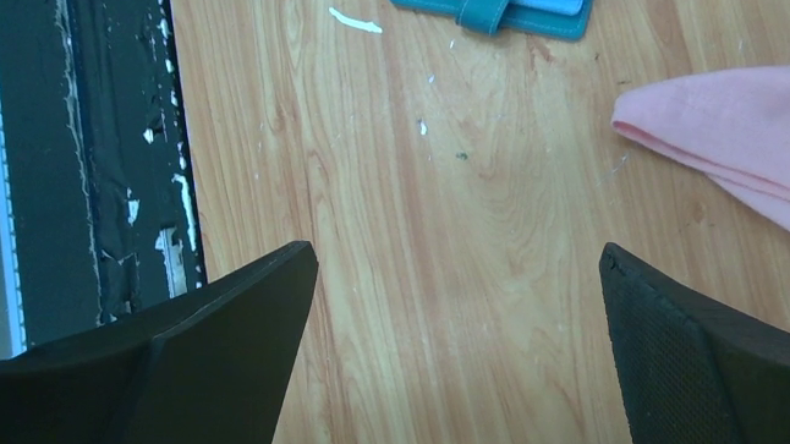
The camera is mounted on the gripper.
<question>How far does the arm still need to advance before the fingertips are even with the card holder at 532,3? A rough figure will do.</question>
<answer>15 cm</answer>
<question>Test item: indicate whether the card holder at 532,3 is located left or right of the gripper.</question>
<answer>Right</answer>
